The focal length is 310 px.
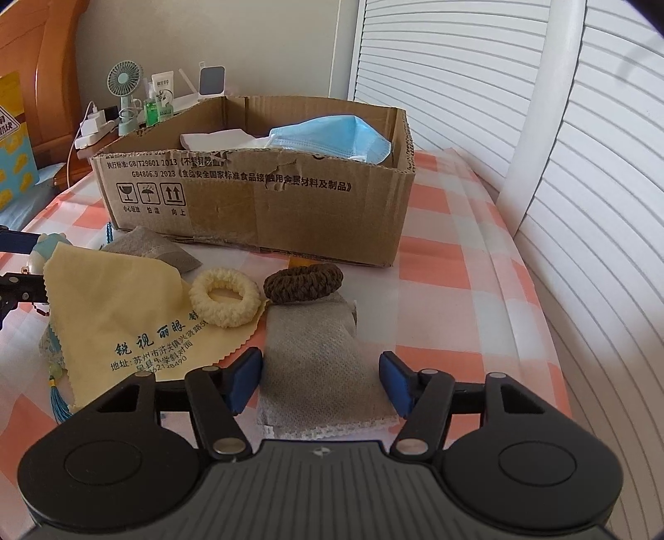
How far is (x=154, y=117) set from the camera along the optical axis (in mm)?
626

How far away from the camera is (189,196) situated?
7.90 inches

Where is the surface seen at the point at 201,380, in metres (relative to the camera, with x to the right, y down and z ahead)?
(-0.037, 0.028, 0.085)

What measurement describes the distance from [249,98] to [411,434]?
437 millimetres

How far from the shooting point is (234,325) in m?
0.173

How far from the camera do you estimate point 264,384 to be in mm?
128

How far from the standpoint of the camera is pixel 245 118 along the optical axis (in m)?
0.380

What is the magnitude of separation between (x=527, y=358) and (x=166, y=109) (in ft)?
2.630

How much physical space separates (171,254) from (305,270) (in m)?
0.098

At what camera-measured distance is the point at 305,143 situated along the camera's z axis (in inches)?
11.34

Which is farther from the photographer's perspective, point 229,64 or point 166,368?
point 229,64

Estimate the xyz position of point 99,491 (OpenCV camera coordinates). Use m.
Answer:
(-0.040, 0.037, 0.035)

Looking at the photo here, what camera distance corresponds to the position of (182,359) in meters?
0.157

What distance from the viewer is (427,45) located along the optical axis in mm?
452

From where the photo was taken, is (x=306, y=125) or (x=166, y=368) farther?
(x=306, y=125)

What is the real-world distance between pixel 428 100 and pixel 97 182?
1.880 feet

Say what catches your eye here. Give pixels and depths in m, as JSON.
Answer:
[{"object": "yellow cloth", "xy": [120, 307], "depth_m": 0.155}, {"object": "cardboard box", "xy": [291, 216], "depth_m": 0.200}, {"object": "cream scrunchie", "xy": [223, 297], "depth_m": 0.187}, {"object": "brown scrunchie", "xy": [303, 280], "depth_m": 0.172}, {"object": "blue face mask", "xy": [336, 137], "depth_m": 0.300}]

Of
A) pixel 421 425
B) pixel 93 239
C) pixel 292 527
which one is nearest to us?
pixel 292 527
